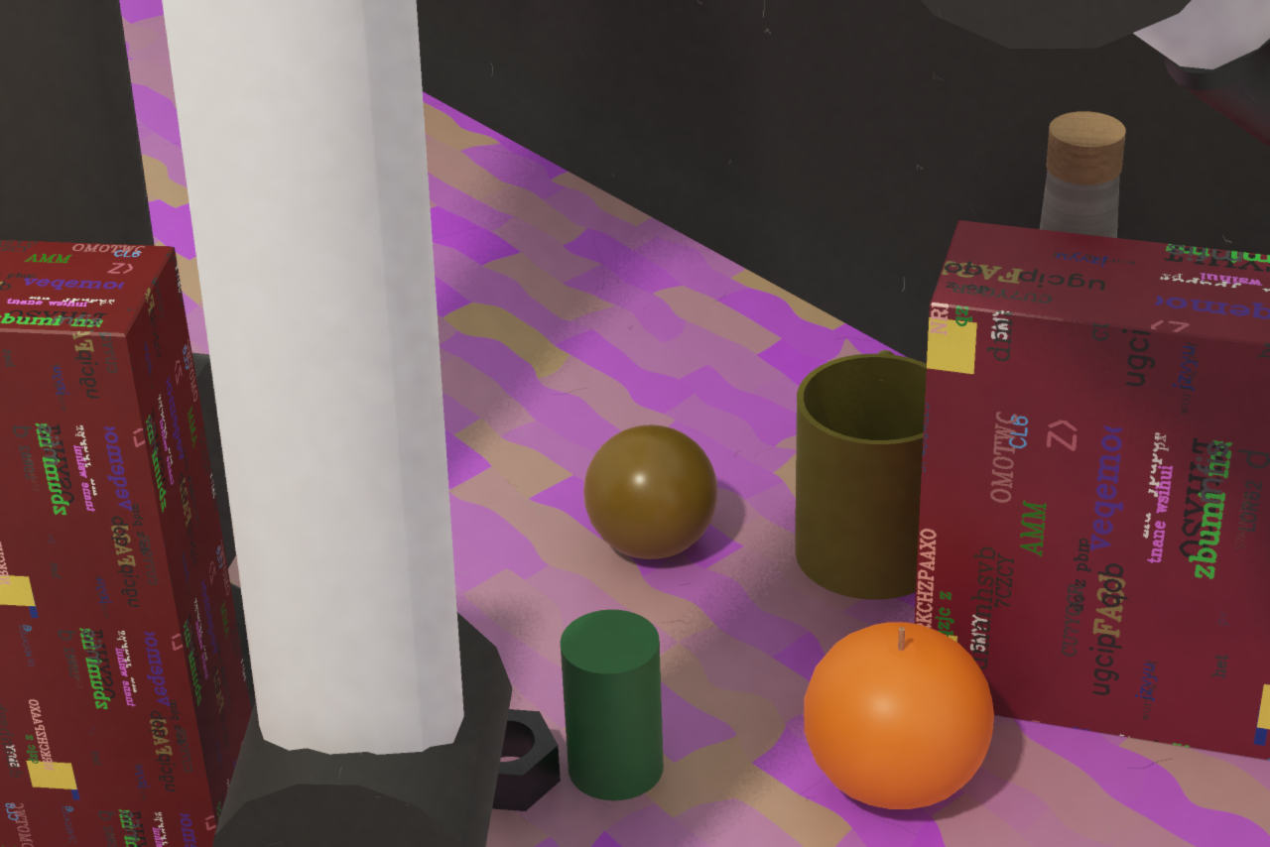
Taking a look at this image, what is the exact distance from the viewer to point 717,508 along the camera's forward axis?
44.10 inches

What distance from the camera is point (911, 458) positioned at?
3.340 feet

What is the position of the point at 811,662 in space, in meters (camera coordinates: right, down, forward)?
(0.077, 0.104, 1.027)

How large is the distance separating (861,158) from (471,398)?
0.255 m

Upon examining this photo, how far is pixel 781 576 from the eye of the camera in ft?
3.531

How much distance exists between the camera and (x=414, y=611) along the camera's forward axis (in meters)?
0.717

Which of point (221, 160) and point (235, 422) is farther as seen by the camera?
point (235, 422)

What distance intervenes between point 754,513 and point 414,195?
1.627 ft

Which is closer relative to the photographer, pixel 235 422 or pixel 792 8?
pixel 235 422

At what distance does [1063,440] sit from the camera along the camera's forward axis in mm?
906

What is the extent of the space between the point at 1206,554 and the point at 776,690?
198 mm

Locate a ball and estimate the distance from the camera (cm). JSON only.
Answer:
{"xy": [650, 492], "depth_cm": 105.0}

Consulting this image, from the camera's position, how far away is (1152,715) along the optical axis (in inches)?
38.20

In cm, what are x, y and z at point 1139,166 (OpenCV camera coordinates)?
(24.1, -12.3, 112.1)

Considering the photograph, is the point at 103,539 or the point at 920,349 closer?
the point at 103,539

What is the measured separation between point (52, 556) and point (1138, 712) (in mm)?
453

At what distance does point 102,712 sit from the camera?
2.669 feet

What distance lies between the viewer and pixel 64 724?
0.819 m
